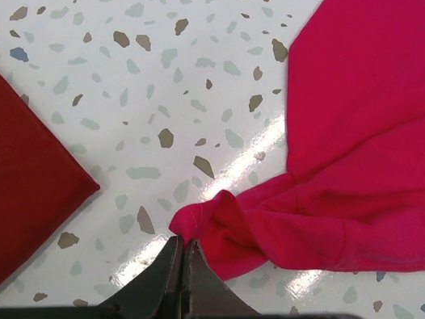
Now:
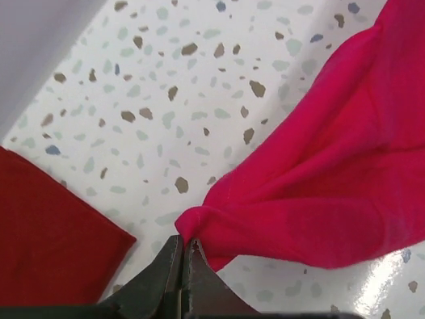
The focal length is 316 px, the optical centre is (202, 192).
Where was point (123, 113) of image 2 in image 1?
[116, 33]
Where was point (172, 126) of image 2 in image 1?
[171, 66]
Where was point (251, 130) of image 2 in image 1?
[260, 97]
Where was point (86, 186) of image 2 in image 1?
[52, 109]
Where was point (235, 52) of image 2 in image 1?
[265, 0]
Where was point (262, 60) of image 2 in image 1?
[293, 18]
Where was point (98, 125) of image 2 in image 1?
[83, 39]
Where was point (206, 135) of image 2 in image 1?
[208, 88]
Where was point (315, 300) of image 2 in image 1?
[278, 297]
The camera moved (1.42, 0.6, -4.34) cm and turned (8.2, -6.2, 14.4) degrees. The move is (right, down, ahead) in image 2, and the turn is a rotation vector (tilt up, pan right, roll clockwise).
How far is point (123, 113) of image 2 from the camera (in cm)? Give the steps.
Match in image 1: (116, 33)
Lens distortion: small
Without the rotation = (116, 33) rotated by (-8.2, 6.2, -14.4) degrees = (127, 109)
Disparity in x = 127 - 123 = 4 px, too small to triangulate
Estimated depth: about 38.3 cm
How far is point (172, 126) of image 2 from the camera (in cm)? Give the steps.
Match in image 1: (171, 66)
Lens distortion: small
Without the rotation = (171, 66) rotated by (-8.2, 6.2, -14.4) degrees = (182, 123)
Disparity in x = 182 - 172 = 10 px
Pixels from centre = 182 - 202 = -20 px
Depth = (focal length * move right - pixels from centre * move ahead) / disparity = (316 * 1.42 - (-20) * (-4.34)) / 10 = (448.72 - 86.8) / 10 = 361.92 / 10 = 36.2 cm
